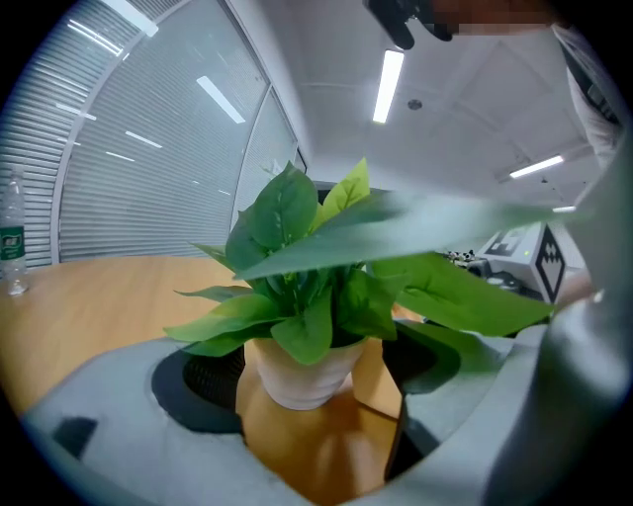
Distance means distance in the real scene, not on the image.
I'd like to know the distance between the point at [213, 168] and the point at [251, 383]. Measured point to point, the point at [213, 168] and the point at [251, 383] are 117.7 cm apart.
I'd like to know the distance between the point at [280, 148] and the point at [287, 142]. Measured point to point, the point at [280, 148] and the point at [287, 142] are 26.1 cm apart.
I'd like to know the distance between the point at [218, 213] and the point at [268, 218]. Measured point to point, the point at [218, 213] and the point at [268, 218] are 115.4 cm apart.
Is the point at [213, 168] less than 40 cm away from where the picture was taken? no
